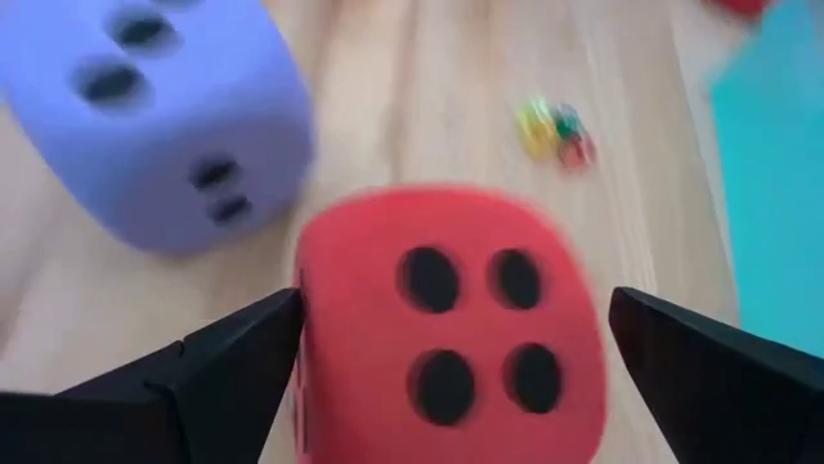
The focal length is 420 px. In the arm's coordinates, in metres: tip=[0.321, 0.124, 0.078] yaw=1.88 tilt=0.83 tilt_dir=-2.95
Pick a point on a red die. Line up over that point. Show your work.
Red die: at (444, 328)
Where the gripper would land: (454, 306)
Offset right in the picture: about -0.005 m
Offset up in the picture: about -0.008 m
Picture right, in the arm's axes = (cos(yaw), sin(yaw)) = (cos(1.88), sin(1.88)) = (-0.304, 0.953)
Picture up, in the arm's axes = (-sin(yaw), cos(yaw)) = (-0.953, -0.304)
Move = offset right * picture right + offset up * picture up = -0.005 * (-0.304, 0.953) + (-0.008) * (-0.953, -0.304) = (0.009, -0.002) m
Target = tip + move = (0.321, 0.124) + (0.009, -0.002) = (0.330, 0.122) m
Length of the move = sqrt(0.009^2 + (-0.002)^2) = 0.009 m
Lined up before moving (within 0.02 m)? 0.009 < 0.02, so yes
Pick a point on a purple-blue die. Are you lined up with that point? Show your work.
Purple-blue die: at (155, 110)
Where the gripper would land: (454, 306)
Offset right in the picture: about -0.087 m
Offset up in the picture: about 0.053 m
Picture right, in the arm's axes = (cos(yaw), sin(yaw)) = (cos(1.88), sin(1.88)) = (-0.304, 0.953)
Picture up, in the arm's axes = (-sin(yaw), cos(yaw)) = (-0.953, -0.304)
Move = offset right * picture right + offset up * picture up = -0.087 * (-0.304, 0.953) + 0.053 * (-0.953, -0.304) = (-0.024, -0.099) m
Target = tip + move = (0.321, 0.124) + (-0.024, -0.099) = (0.297, 0.025) m
Length of the move = sqrt((-0.024)^2 + (-0.099)^2) = 0.102 m
Lined up (within 0.02 m)? 0.102 >= 0.02, so no
